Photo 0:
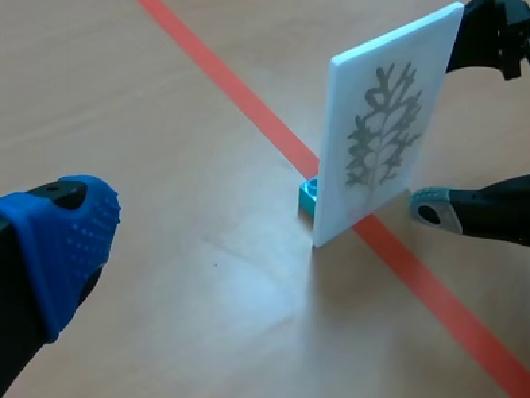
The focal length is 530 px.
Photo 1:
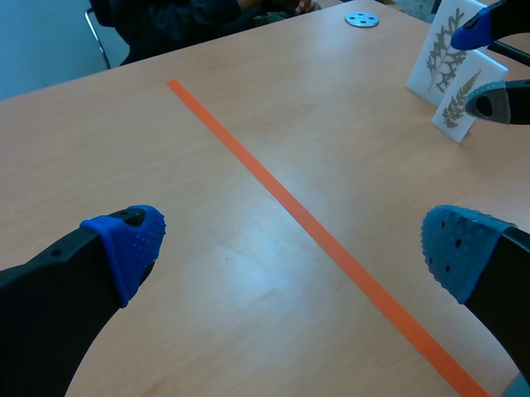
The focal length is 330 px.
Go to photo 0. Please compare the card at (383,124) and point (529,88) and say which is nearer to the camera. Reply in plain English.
In the comparison between the card at (383,124) and point (529,88), the closer to the camera is the card at (383,124).

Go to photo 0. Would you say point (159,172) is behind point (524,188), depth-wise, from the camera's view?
Yes

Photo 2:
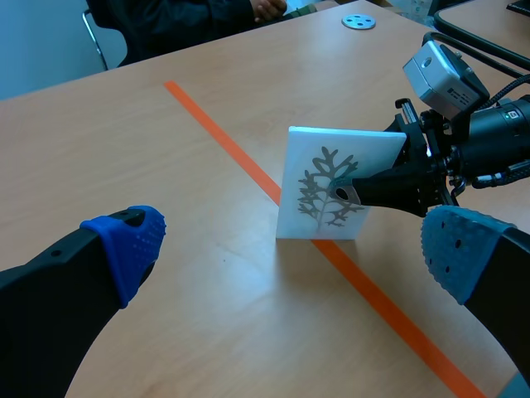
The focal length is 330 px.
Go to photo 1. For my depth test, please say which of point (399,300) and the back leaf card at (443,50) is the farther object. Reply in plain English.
In terms of distance to the camera, between point (399,300) and the back leaf card at (443,50) the larger belongs to the back leaf card at (443,50).

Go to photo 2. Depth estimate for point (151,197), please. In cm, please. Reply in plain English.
The distance from the camera to point (151,197) is 38.4 centimeters.

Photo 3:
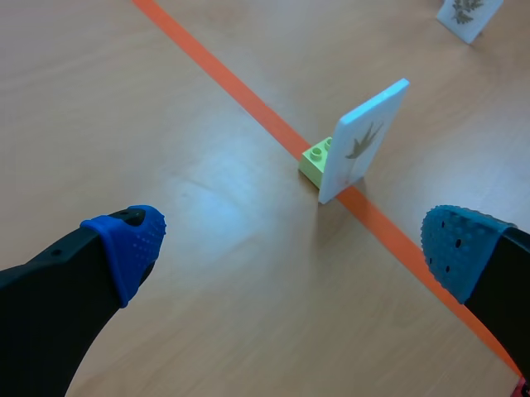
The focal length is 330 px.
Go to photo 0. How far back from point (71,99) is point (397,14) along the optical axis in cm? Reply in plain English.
Point (397,14) is more remote from the camera than point (71,99) by 6.5 centimeters.

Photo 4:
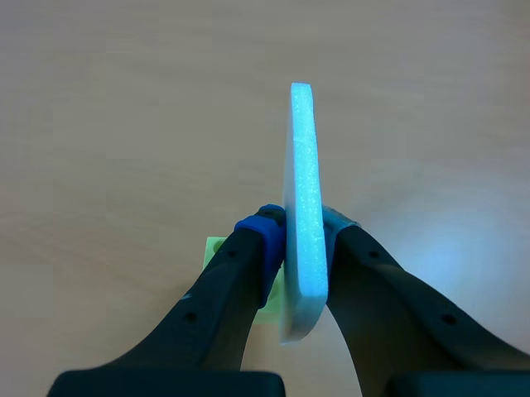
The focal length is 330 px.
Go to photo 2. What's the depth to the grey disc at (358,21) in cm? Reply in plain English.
The grey disc at (358,21) sits 69.0 centimeters from the camera.

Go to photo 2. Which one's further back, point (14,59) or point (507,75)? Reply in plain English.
Of the pair point (14,59) and point (507,75), the one farther out is point (14,59).

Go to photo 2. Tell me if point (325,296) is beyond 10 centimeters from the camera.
Yes

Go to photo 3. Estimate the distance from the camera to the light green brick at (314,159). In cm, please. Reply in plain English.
The z-distance from the camera to the light green brick at (314,159) is 24.1 centimeters.

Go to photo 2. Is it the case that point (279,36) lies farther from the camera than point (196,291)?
Yes

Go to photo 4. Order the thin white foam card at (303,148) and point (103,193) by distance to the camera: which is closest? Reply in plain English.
Of the thin white foam card at (303,148) and point (103,193), the one in front from the camera's view is the thin white foam card at (303,148).

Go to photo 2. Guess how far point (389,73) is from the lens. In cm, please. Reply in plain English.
The camera depth at point (389,73) is 56.6 centimeters.

